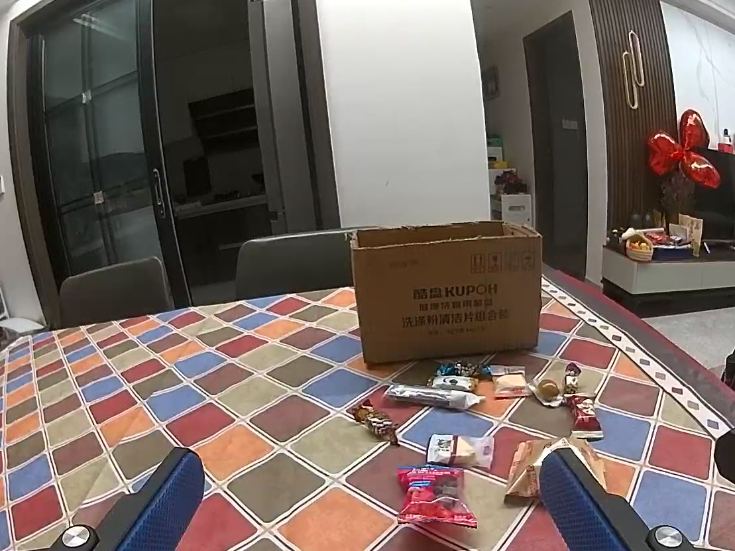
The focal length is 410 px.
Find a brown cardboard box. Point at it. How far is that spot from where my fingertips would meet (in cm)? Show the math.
Where the fingertips would meet: at (370, 441), depth ≈ 13.1 cm
Brown cardboard box: at (459, 289), depth ≈ 47.3 cm
Ahead = object depth − fingertip depth = 47.3 − 13.1 = 34.2 cm
Right of the fingertips ≈ 10.5 cm
Down from the fingertips ≈ -8.9 cm
Total distance = √(ahead² + right² + down²) = √(34.2² + 10.5² + (-8.9)²) = 36.9 cm
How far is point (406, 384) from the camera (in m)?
0.471
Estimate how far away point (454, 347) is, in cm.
50.4
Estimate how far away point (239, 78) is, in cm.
295.3
